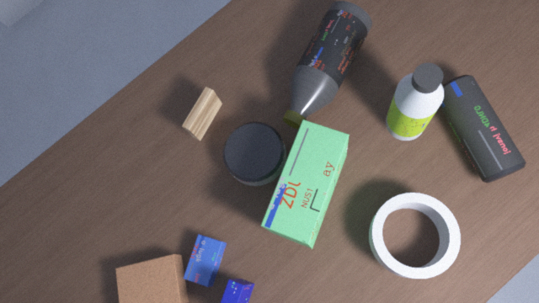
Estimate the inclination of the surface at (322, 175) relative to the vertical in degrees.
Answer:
90 degrees.
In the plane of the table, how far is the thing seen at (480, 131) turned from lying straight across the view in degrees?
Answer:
69 degrees.
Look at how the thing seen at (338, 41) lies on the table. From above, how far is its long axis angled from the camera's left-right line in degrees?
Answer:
62 degrees.
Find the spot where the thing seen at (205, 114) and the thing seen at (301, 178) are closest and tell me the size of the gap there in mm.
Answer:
142 mm.
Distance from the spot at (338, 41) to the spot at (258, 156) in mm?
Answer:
187 mm.
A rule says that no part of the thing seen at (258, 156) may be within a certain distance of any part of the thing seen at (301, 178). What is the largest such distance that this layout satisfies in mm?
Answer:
17 mm.
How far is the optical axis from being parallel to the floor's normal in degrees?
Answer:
18 degrees.
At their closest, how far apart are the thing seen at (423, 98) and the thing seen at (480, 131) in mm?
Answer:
17 mm.
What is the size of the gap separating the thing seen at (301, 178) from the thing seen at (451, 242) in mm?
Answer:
60 mm.
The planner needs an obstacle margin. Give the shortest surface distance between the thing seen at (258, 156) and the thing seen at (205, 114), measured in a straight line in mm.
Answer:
45 mm.
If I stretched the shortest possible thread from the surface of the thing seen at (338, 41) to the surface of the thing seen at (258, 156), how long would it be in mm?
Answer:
16 mm.
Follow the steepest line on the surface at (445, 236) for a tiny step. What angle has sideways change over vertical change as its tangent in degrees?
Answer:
1 degree.
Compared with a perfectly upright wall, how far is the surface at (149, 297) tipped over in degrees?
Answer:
90 degrees.
